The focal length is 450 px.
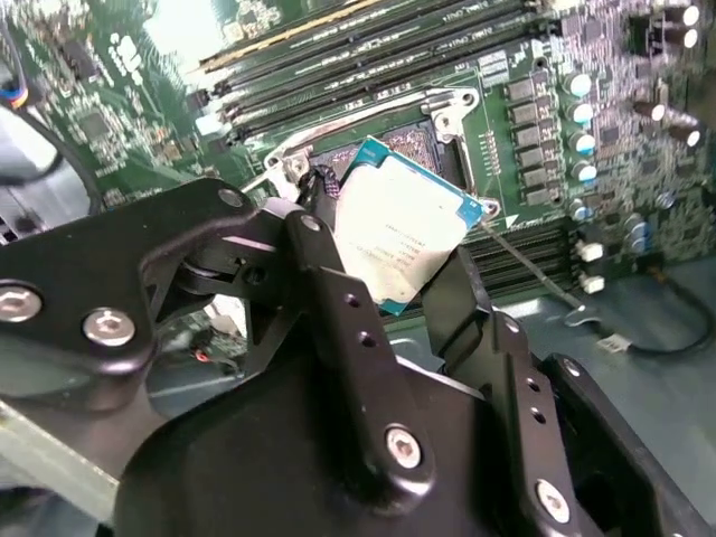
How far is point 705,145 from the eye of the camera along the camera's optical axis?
0.663ft

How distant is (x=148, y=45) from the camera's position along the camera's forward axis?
18.9cm

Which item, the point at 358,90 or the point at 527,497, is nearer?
the point at 527,497

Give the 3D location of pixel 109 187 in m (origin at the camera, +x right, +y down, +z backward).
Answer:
(-0.127, -0.040, -0.226)

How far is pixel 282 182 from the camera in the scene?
208mm

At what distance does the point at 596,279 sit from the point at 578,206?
3.9 cm

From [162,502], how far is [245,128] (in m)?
0.180

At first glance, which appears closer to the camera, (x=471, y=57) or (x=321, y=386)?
(x=321, y=386)

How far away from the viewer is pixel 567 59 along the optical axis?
7.30 inches

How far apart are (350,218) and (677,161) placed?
168 mm

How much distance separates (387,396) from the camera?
0.234 feet

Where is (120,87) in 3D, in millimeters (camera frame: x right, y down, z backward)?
(-107, -80, -199)

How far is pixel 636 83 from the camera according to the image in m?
0.189

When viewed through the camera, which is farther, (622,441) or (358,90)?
(358,90)

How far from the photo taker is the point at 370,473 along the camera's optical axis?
5.9cm

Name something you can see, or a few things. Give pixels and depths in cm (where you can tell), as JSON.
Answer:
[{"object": "open socket", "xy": [394, 143]}, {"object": "cpu", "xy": [406, 231], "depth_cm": 14.9}]

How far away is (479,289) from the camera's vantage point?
139mm

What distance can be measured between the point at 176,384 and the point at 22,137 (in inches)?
6.76
